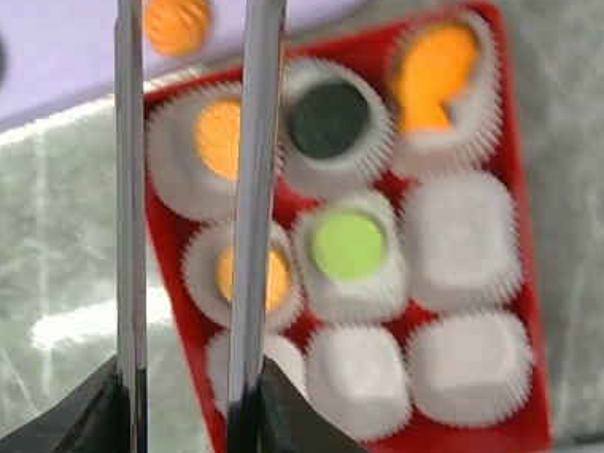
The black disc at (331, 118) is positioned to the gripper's right.
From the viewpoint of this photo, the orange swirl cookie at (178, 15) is 359 mm away.
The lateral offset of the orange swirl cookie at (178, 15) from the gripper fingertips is 17 mm left.
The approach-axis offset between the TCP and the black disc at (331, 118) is 227 mm.
